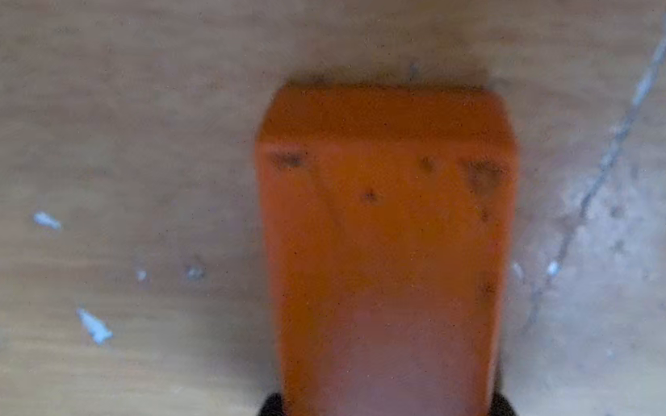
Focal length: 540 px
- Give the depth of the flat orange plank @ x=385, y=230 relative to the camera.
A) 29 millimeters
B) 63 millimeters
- B
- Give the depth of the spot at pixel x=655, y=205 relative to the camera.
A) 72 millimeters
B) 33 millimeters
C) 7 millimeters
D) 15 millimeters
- A
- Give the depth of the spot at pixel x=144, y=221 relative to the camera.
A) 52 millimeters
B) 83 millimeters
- B
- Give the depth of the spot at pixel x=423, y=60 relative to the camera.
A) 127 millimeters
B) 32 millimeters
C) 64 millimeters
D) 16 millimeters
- C
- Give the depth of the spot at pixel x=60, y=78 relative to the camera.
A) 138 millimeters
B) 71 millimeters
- B
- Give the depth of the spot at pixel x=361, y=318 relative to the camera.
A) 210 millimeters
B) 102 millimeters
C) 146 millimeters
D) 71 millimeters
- D
